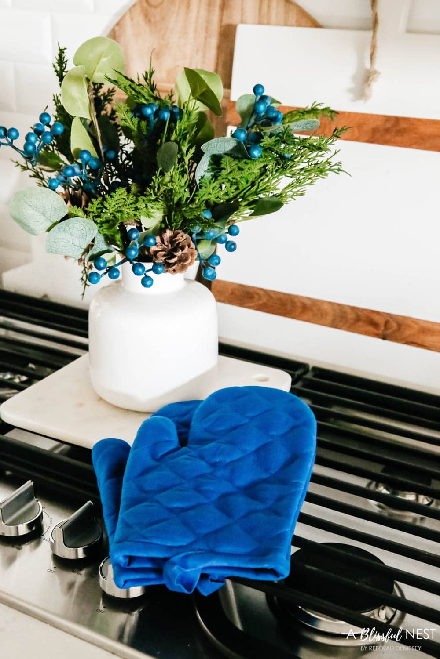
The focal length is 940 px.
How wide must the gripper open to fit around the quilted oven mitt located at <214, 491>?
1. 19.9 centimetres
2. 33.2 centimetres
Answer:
1.
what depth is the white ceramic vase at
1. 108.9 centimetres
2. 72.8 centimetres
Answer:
1.
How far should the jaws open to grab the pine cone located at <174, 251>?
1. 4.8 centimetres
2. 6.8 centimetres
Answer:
1.
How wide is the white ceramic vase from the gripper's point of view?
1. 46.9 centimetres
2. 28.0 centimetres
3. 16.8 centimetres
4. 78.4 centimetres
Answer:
3.
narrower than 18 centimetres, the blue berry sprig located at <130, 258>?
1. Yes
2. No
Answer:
1.
